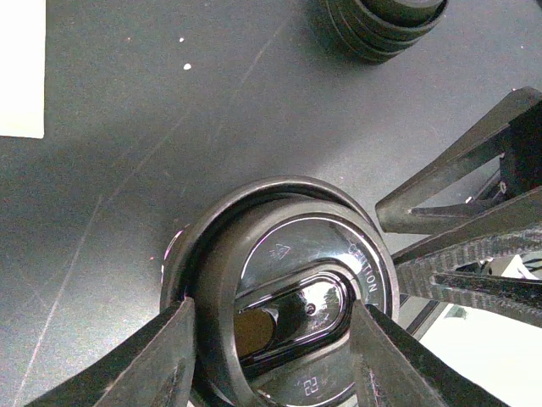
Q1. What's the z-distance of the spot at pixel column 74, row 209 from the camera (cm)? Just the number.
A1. 18.1

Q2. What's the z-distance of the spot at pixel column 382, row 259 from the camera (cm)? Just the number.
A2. 11.8

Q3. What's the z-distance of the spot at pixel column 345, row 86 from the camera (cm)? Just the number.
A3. 27.0

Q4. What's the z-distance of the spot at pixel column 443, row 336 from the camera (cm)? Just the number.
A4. 30.6

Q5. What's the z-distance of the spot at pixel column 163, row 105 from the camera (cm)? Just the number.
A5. 20.6

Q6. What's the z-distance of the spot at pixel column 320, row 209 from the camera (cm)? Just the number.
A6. 10.6

